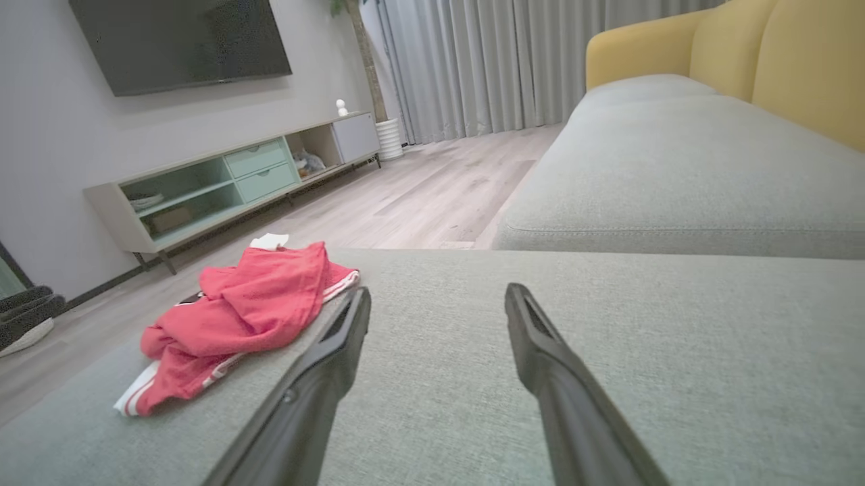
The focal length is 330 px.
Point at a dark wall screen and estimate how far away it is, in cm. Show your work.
Pixel: (183, 40)
Opposite edges: (90, 48), (284, 48)
Apparent size = 284 - 90 = 194 px
Actual size ≈ 120.5 cm
Distance = focal length · actual size / apparent size = 330 · 120.5 / 194 = 205.0 cm
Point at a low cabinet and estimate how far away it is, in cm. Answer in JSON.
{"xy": [223, 181], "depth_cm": 196.3}
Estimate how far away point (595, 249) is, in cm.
46.2
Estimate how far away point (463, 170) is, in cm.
235.5
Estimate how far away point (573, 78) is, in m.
3.06
